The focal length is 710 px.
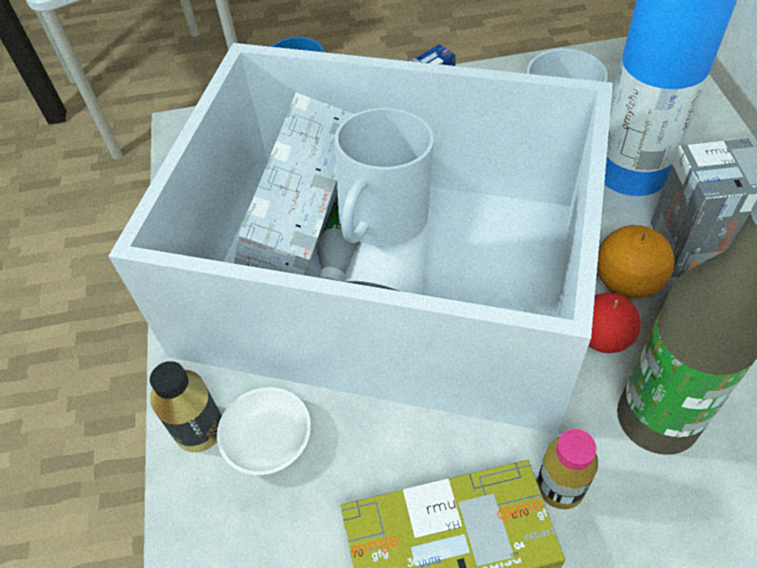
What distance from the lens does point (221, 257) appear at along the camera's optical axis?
80.4 cm

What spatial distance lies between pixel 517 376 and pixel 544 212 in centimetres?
28.6

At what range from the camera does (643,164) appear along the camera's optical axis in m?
0.796

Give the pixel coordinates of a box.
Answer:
(706, 200)

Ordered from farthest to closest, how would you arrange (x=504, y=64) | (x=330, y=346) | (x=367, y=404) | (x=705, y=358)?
(x=504, y=64) > (x=367, y=404) > (x=330, y=346) > (x=705, y=358)

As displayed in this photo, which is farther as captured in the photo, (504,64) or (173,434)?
(504,64)

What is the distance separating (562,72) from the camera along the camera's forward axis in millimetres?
864

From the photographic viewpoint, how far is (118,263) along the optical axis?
612 millimetres

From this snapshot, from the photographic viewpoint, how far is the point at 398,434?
678 millimetres

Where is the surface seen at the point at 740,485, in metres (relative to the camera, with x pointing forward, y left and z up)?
(0.631, -0.320, -0.178)

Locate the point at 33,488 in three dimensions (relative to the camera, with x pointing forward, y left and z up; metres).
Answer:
(1.350, 0.652, -0.388)

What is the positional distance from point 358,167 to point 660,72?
326 millimetres

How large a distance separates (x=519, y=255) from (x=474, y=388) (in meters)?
0.211

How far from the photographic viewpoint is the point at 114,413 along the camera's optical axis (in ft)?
4.707

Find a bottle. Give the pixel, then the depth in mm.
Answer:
(568, 469), 573 mm

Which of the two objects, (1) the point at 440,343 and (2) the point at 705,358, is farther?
(1) the point at 440,343

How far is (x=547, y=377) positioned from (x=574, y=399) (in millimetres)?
114

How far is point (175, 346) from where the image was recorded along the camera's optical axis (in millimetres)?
719

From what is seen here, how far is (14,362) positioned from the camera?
1520mm
